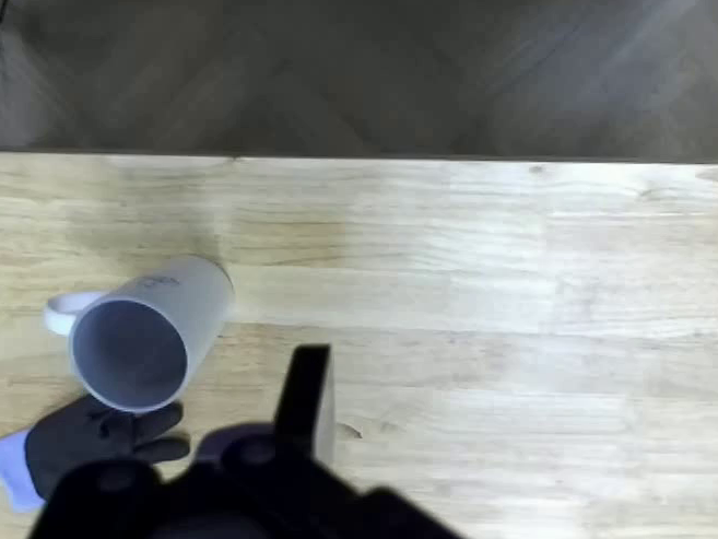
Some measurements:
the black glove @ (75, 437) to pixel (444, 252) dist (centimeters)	35.6
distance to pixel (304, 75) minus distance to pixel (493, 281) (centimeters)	65.8
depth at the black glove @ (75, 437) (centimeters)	70.2
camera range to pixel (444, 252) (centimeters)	62.5
